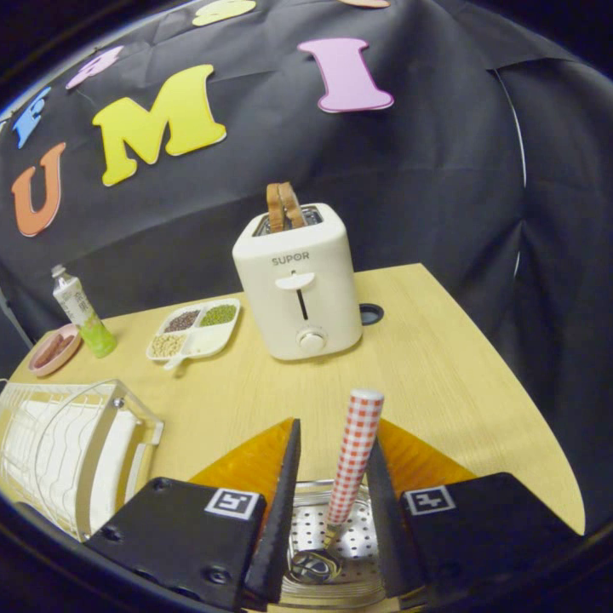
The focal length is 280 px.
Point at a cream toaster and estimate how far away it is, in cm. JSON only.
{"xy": [294, 262], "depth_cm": 25.8}
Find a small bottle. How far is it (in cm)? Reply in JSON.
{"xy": [105, 343], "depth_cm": 39.8}
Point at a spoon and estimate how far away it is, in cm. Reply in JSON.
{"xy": [362, 428], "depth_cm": 8.9}
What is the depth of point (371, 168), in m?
0.495
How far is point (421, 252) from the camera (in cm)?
60.9
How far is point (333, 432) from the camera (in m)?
0.235
